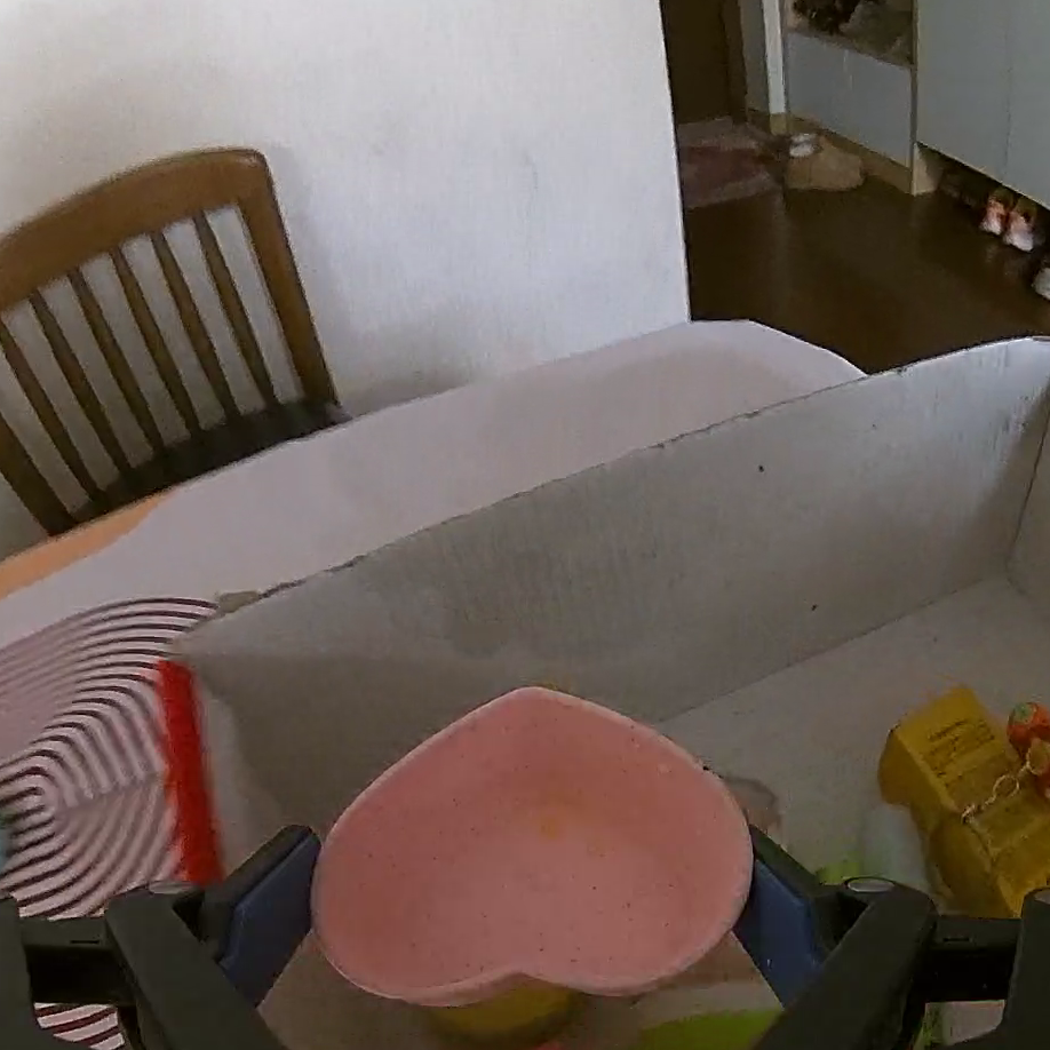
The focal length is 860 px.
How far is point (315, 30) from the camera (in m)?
0.75
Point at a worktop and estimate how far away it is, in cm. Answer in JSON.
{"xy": [551, 410], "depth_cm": 39.5}
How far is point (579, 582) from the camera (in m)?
0.23
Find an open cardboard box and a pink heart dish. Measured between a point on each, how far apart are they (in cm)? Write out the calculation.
Open cardboard box: pixel (643, 526), depth ≈ 21.9 cm
Pink heart dish: pixel (531, 857), depth ≈ 13.8 cm
Difference across the image ≈ 7.1 cm
Depth difference = 21.9 - 13.8 = 8.1 cm
Straight-line distance = √(difference across the image² + depth difference²) = √(7.1² + 8.1²) = 10.8 cm
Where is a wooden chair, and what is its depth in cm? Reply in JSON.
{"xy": [129, 331], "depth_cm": 91.8}
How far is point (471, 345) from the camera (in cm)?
113.0
